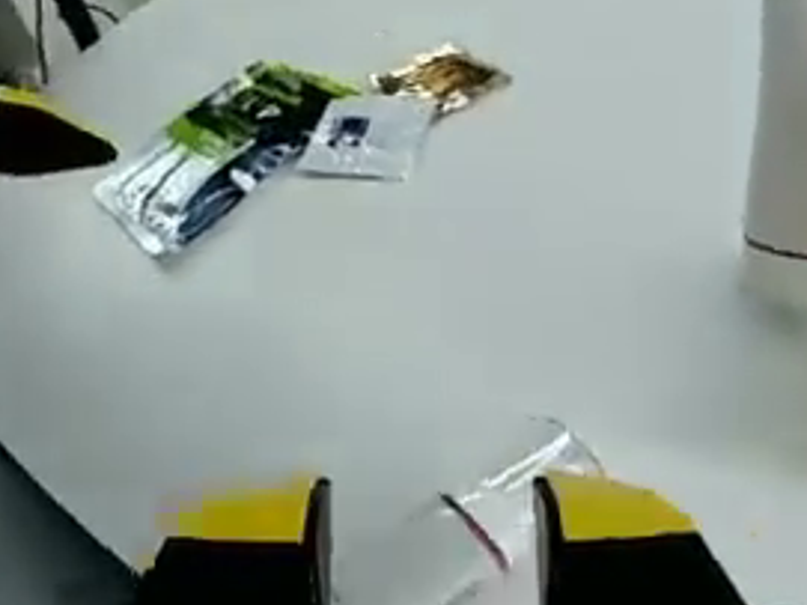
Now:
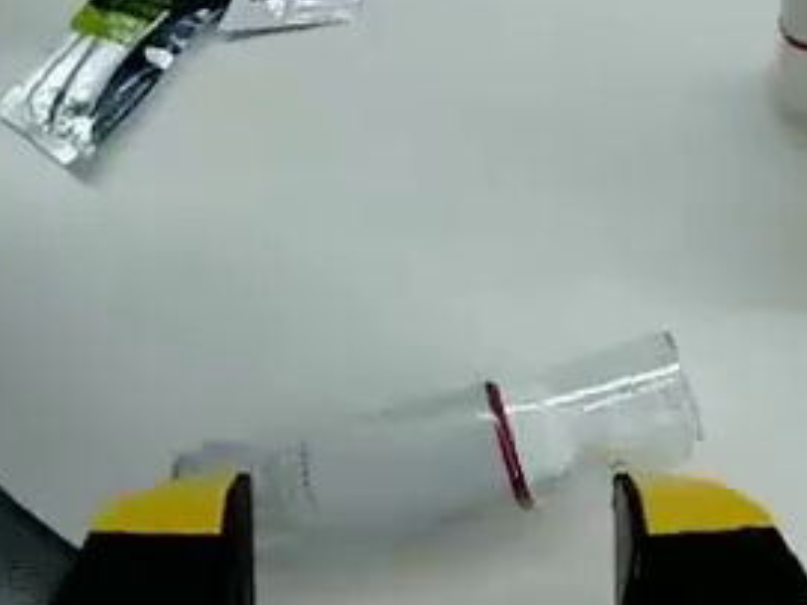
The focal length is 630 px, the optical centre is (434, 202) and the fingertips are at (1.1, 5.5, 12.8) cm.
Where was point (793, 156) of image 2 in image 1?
[750, 330]
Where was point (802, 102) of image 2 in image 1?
[760, 288]
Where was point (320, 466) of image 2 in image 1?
[342, 545]
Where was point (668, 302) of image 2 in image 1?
[623, 435]
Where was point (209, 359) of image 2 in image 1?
[258, 435]
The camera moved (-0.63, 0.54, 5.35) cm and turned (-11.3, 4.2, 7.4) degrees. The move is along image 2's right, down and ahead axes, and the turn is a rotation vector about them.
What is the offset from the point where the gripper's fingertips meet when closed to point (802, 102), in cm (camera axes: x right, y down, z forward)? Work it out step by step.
In image 1: (760, 288)
Lens distortion: too large to triangulate
Estimated depth: about 17.2 cm
Right of the camera: about 11.6 cm
Down from the camera: about -3.2 cm
Offset = (right, down, depth) - fingertips = (11.6, -3.2, 17.2) - (1.1, 5.5, 12.8) = (10.5, -8.7, 4.4) cm
If I closed now, would that point be between the fingertips? no
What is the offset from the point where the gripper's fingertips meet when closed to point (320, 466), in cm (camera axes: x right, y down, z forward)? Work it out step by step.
In image 1: (342, 545)
Lens distortion: too large to triangulate
Estimated depth: about 13.3 cm
Right of the camera: about -2.6 cm
Down from the camera: about 6.0 cm
Offset = (right, down, depth) - fingertips = (-2.6, 6.0, 13.3) - (1.1, 5.5, 12.8) = (-3.7, 0.5, 0.5) cm
If I closed now, would that point be between the fingertips? maybe
